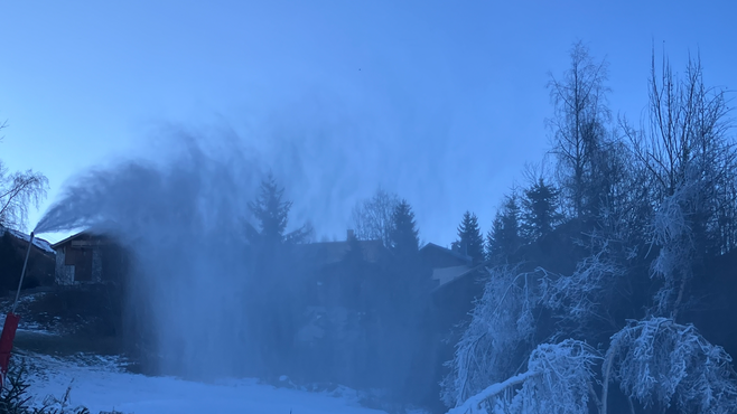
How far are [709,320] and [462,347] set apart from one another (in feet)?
19.8

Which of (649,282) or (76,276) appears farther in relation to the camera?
(76,276)

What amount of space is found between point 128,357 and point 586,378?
17.7m

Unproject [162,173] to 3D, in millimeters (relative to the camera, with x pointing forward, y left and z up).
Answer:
(20571, 6835, 1102)

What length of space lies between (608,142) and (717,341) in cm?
645

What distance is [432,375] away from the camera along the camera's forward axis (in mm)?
23747

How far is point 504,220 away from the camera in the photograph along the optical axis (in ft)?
69.6

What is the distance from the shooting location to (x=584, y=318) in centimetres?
1465

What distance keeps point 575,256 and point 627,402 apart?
4.07m

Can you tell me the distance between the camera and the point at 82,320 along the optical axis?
25362 millimetres

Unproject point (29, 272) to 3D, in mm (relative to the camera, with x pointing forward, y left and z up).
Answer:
(24421, 13301, -2570)

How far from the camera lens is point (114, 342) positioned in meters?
23.6

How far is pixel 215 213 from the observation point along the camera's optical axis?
23.1 meters

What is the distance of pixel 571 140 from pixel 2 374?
17.4m

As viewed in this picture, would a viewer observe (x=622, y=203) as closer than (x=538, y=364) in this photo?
No

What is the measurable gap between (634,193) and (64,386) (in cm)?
1560

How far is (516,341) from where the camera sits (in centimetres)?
1526

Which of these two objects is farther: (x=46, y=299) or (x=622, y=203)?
(x=46, y=299)

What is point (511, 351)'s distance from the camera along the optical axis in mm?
15240

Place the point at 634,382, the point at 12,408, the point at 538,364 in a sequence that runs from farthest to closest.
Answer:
the point at 634,382
the point at 538,364
the point at 12,408

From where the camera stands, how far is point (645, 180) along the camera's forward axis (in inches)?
622

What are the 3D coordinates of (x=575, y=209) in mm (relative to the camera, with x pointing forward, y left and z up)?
(19226, -6499, -87)

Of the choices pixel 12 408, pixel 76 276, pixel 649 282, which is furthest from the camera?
pixel 76 276
